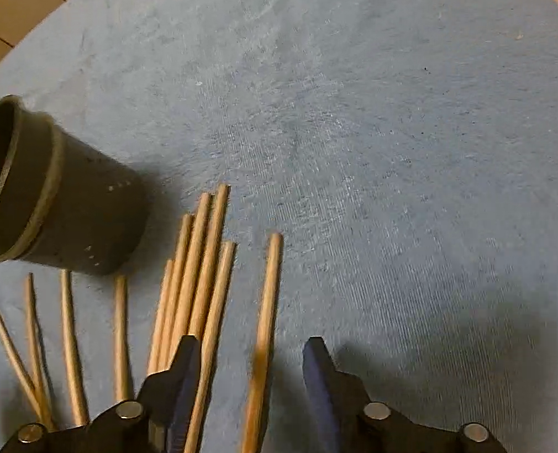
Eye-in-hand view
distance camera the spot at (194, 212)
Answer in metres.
0.181 m
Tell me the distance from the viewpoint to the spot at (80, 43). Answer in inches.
11.0 in
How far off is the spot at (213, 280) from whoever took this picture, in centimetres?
16.8 cm
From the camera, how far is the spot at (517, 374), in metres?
0.116 m
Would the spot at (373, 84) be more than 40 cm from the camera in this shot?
No
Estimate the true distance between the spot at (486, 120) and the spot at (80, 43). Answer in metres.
0.370 m
